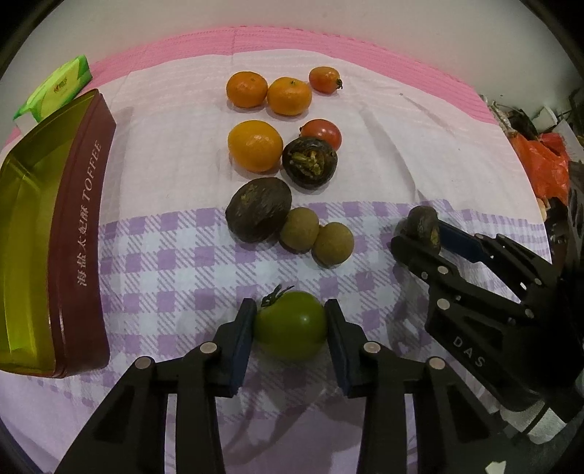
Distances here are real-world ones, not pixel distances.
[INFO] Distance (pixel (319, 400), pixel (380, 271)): 9 cm
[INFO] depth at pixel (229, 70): 19 cm
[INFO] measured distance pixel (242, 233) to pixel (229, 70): 22 cm
